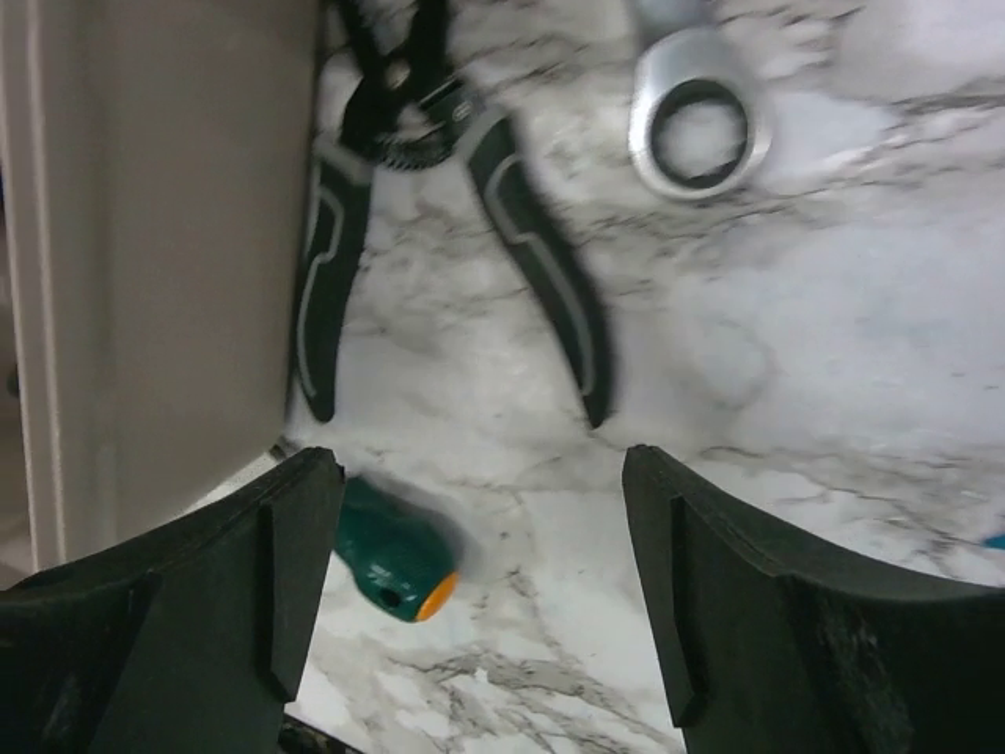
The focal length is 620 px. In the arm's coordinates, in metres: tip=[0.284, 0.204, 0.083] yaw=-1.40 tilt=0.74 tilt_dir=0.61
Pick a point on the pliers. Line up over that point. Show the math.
Pliers: at (413, 74)
Where the gripper would land: (560, 397)
Error right in the picture ~ -0.045 m
Error up in the picture ~ 0.104 m
Picture right, in the arm's axes = (cos(yaw), sin(yaw)) = (cos(-1.40), sin(-1.40)) = (0.170, -0.985)
Picture up, in the arm's axes = (-sin(yaw), cos(yaw)) = (0.985, 0.170)
Move = error right * picture right + error up * picture up = -0.045 * (0.170, -0.985) + 0.104 * (0.985, 0.170) = (0.095, 0.062) m
Goal = tip + move = (0.284, 0.204) + (0.095, 0.062) = (0.379, 0.266) m
Distance to move = sqrt(0.095**2 + 0.062**2) = 0.113 m
Lined up already (within 0.02 m)? 0.113 >= 0.02, so no
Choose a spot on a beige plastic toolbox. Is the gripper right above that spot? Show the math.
Beige plastic toolbox: at (154, 117)
Where the gripper would land: (560, 397)
Error right in the picture ~ -0.075 m
Error up in the picture ~ 0.082 m
Picture right, in the arm's axes = (cos(yaw), sin(yaw)) = (cos(-1.40), sin(-1.40)) = (0.170, -0.985)
Picture up, in the arm's axes = (-sin(yaw), cos(yaw)) = (0.985, 0.170)
Move = error right * picture right + error up * picture up = -0.075 * (0.170, -0.985) + 0.082 * (0.985, 0.170) = (0.068, 0.088) m
Goal = tip + move = (0.284, 0.204) + (0.068, 0.088) = (0.352, 0.292) m
Distance to move = sqrt(0.068**2 + 0.088**2) = 0.111 m
Lined up (within 0.02 m)? 0.111 >= 0.02, so no
